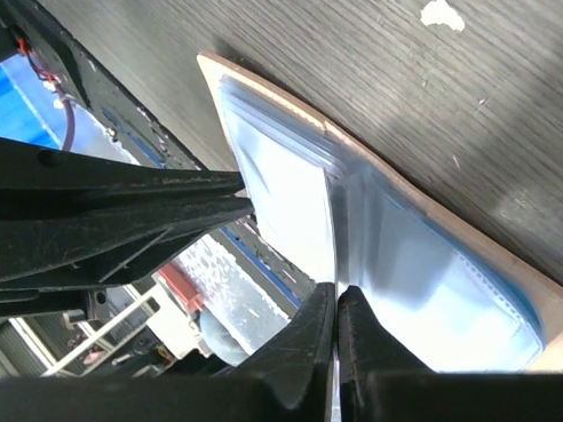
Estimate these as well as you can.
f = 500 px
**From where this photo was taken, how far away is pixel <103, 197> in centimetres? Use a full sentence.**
The distance from the camera to pixel <103, 197> is 21.2 cm.

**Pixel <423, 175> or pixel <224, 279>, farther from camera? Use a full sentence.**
Measured from the camera, the farther of pixel <423, 175> and pixel <224, 279> is pixel <224, 279>.

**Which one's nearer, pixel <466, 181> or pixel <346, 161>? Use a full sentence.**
In this photo, of pixel <466, 181> and pixel <346, 161>, the one closer to the camera is pixel <466, 181>.

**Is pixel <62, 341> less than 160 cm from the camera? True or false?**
false

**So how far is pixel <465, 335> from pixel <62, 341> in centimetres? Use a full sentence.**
Between pixel <465, 335> and pixel <62, 341>, the distance is 406.8 cm.

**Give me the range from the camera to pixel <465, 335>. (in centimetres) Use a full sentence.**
The range from the camera to pixel <465, 335> is 15.0 cm.

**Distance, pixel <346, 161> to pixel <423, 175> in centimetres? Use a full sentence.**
The segment joining pixel <346, 161> and pixel <423, 175> has a length of 2.8 cm.

